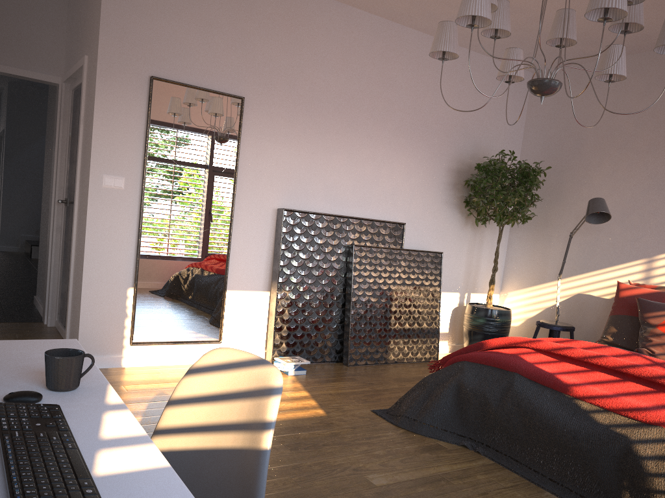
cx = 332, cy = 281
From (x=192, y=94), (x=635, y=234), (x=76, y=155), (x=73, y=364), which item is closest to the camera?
(x=73, y=364)

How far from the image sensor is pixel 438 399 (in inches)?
134

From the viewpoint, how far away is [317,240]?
467 centimetres

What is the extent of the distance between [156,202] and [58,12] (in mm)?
2139

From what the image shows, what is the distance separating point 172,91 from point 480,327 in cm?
332

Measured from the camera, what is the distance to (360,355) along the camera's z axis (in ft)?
15.9

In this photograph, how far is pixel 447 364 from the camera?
367cm

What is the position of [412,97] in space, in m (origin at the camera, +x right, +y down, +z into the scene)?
(0.71, -1.62, 5.09)

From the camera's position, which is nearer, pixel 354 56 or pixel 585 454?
pixel 585 454

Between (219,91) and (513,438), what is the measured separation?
3036 millimetres

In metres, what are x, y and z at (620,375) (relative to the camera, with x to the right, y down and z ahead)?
(1.50, 0.50, 2.99)

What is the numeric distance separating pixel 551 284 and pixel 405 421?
284cm

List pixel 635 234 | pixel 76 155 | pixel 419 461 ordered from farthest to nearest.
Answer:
pixel 635 234 > pixel 76 155 > pixel 419 461

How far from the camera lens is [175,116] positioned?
3989mm

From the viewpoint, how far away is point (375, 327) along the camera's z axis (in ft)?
16.2

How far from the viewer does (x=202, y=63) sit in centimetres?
405

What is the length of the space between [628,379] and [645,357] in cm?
33

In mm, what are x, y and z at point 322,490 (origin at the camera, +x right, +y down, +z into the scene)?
(-45, 932, 2550)

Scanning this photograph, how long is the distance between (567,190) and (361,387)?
2.90m

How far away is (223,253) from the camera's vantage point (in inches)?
170

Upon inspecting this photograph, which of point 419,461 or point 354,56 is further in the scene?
point 354,56

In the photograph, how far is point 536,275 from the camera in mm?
5744

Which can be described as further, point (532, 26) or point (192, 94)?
point (532, 26)
